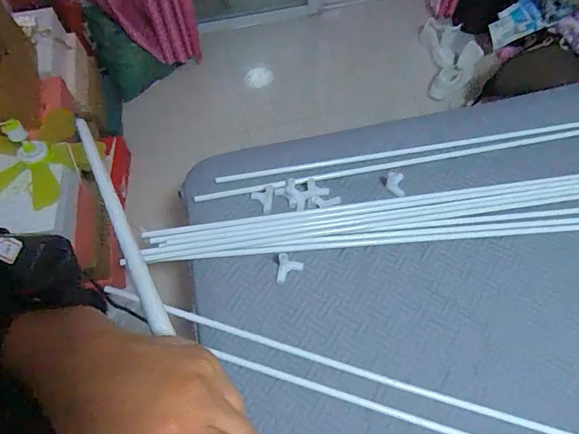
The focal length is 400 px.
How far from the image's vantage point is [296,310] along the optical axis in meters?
0.863

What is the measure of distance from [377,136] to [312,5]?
1.630m

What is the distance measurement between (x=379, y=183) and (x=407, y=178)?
0.249ft

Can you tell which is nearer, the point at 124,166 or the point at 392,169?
the point at 392,169

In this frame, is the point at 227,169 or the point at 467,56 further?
the point at 467,56

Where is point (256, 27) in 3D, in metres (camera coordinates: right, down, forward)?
(-0.191, -1.106, 2.307)

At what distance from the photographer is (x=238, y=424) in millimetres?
211

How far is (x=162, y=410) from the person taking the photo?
189 mm

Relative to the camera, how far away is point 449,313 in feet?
2.823

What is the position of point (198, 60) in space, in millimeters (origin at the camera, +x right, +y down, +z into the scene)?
(-471, -814, 2063)

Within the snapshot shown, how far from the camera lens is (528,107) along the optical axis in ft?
3.670

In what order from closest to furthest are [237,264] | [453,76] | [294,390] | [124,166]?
[294,390]
[237,264]
[124,166]
[453,76]

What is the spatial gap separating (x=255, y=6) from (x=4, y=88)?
1.526m

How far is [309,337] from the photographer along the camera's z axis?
32.93 inches

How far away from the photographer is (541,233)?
94.3 centimetres

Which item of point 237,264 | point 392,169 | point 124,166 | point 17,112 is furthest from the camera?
point 124,166

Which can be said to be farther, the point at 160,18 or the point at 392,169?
the point at 160,18

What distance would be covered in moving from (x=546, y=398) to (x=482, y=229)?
1.212ft

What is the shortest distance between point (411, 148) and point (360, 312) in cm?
46.7

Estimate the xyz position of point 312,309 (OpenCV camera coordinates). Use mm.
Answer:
(50, 203, 872)

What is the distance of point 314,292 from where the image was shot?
89.0 centimetres

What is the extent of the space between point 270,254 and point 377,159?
0.384 metres

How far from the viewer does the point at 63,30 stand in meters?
1.493
